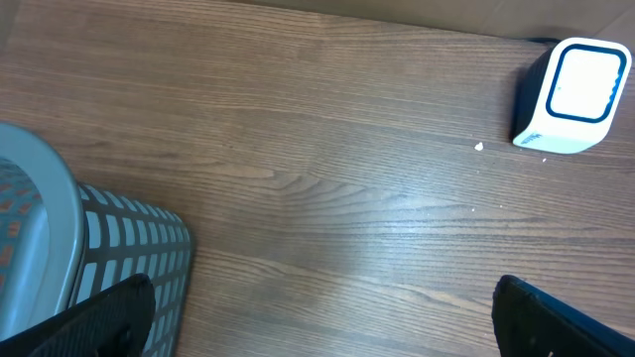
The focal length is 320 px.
Tell me the sideways distance I'd have to cover to line up with the white barcode scanner at x=571, y=87. (in cm) right by 30.1
What's the along-axis gap between the gripper tips and the white barcode scanner at x=571, y=87 (cm)? Leave out the unit. 31.9
What's the vertical misalignment between the gripper heading and the white barcode scanner at x=571, y=87, seen in the wrist cam (cm)? up by 0.3
